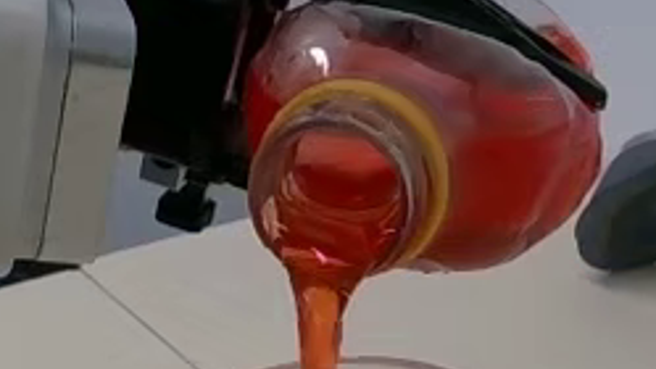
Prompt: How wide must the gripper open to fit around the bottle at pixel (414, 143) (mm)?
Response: Maybe 47 millimetres.

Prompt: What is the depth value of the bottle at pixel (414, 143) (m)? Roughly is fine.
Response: Estimated at 0.18 metres.

